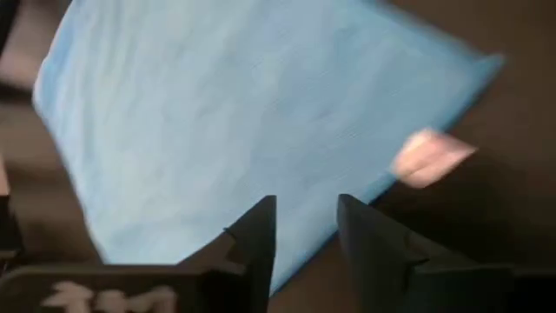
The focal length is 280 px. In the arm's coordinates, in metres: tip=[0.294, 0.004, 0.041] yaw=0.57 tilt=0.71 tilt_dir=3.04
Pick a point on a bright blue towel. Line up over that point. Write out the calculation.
Bright blue towel: pixel (219, 103)
Spot straight below the gripper: (348, 198)
Error right in the picture ≈ -0.092 m
Error up in the picture ≈ 0.062 m
Picture right, in the arm's axes = (cos(yaw), sin(yaw)) = (cos(0.57), sin(0.57)) = (0.842, 0.540)
Picture up, in the arm's axes = (-sin(yaw), cos(yaw)) = (-0.540, 0.842)
Move = error right · picture right + error up · picture up = -0.092 · (0.842, 0.540) + 0.062 · (-0.540, 0.842) = (-0.111, 0.003) m
Target = tip + move = (0.294, 0.004) + (-0.111, 0.003) = (0.183, 0.007) m
Distance to move = √((-0.111)² + 0.003²) = 0.111 m
Lined up already (within 0.02 m)? 0.111 ≥ 0.02, so no
